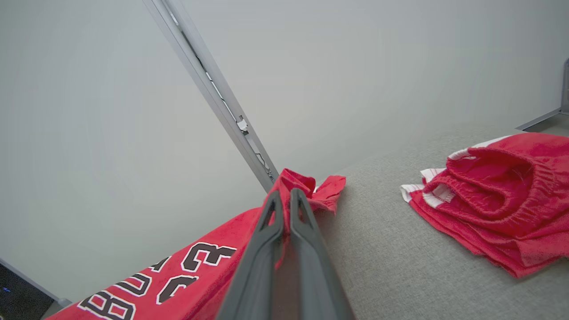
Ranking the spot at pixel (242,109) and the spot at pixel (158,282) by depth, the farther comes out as the spot at pixel (242,109).
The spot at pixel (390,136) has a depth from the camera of 65.7cm.
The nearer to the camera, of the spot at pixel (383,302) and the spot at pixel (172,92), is the spot at pixel (383,302).
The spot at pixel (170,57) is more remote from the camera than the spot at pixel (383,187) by 21.7cm.
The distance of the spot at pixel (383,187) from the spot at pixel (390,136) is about 41.1cm.
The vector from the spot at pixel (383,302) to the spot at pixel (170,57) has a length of 61.7cm.
